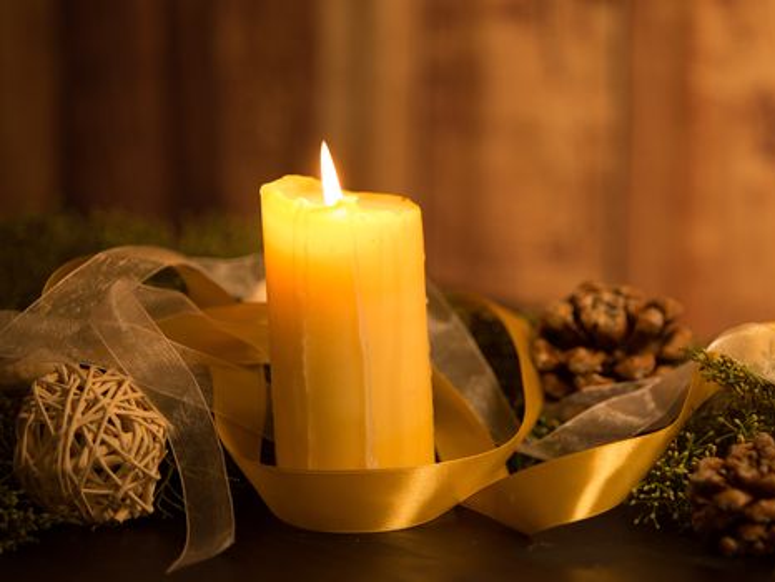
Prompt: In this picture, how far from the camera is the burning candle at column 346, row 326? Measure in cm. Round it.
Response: 66 centimeters

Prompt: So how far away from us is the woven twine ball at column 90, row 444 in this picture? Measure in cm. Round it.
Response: 65 centimeters

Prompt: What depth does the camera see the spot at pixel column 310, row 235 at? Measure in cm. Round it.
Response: 65 centimeters

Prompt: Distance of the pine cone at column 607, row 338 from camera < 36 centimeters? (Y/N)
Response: N

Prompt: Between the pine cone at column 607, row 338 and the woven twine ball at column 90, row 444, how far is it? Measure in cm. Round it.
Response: 22 centimeters

